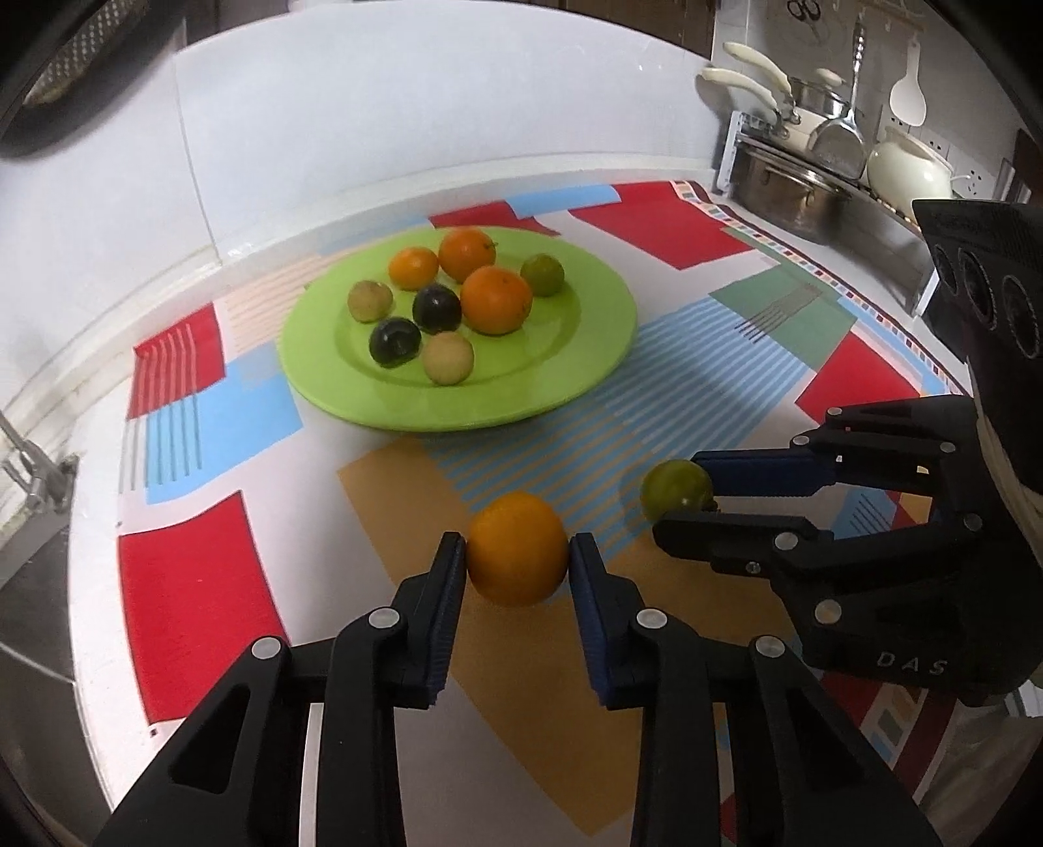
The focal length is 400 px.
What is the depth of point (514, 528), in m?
0.11
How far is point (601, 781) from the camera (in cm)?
9.4
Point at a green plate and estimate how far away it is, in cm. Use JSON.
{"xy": [577, 333], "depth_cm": 21.7}
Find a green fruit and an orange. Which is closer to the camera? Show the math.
Green fruit: at (545, 275), depth ≈ 24.0 cm
Orange: at (515, 539), depth ≈ 11.1 cm
Comparison: 11.1 < 24.0
Closer: orange
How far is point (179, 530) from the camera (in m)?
0.14
